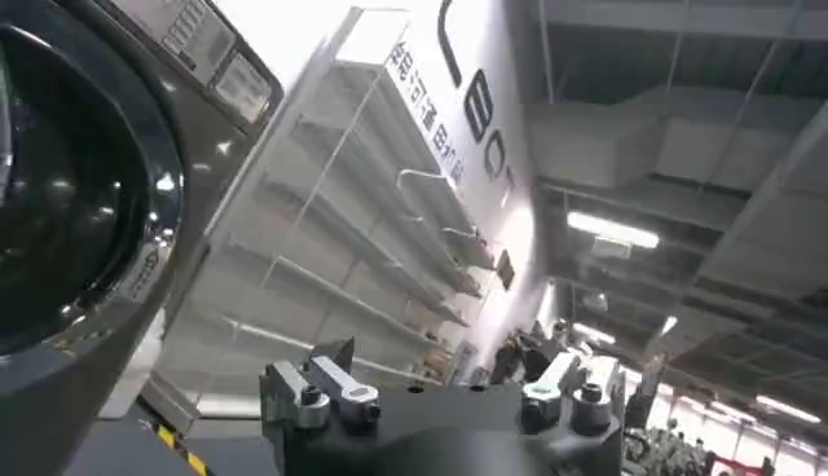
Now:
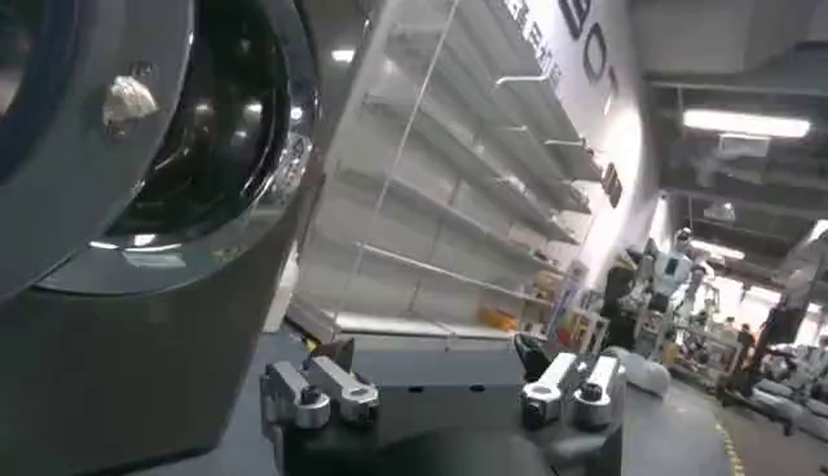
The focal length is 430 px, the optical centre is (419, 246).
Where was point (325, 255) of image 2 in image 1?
[197, 331]
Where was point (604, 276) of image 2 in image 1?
[493, 355]
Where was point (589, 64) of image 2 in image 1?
[489, 162]
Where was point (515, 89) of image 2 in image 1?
[417, 181]
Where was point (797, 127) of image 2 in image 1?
[651, 239]
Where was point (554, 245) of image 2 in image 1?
[445, 326]
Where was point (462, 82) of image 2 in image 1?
[364, 172]
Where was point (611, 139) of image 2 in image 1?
[505, 229]
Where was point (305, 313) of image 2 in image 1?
[163, 394]
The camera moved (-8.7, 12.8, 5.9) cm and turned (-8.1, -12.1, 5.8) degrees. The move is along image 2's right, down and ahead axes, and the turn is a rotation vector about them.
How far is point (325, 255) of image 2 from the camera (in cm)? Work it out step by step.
Same point in image 1: (197, 331)
Lens distortion: small
Corrected for the turn = (197, 331) rotated by (8.1, 12.1, -5.8) degrees = (311, 280)
Parallax in y = 280 − 255 = 25 px
Pixels from centre = 280 − 246 = 34 px
Depth = (focal length × move down − pixels from centre × move ahead) ÷ parallax = (430 × 12.8 − 34 × 5.9) ÷ 25 = (5504 − 200.6) ÷ 25 = 5303.4 ÷ 25 = 212.1 cm
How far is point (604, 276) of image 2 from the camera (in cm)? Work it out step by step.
Same point in image 1: (493, 355)
Lens distortion: small
Corrected for the turn = (493, 355) rotated by (8.1, 12.1, -5.8) degrees = (597, 284)
Parallax in y = 284 − 276 = 8 px, too small to triangulate
Estimated depth ≈ 658.5 cm
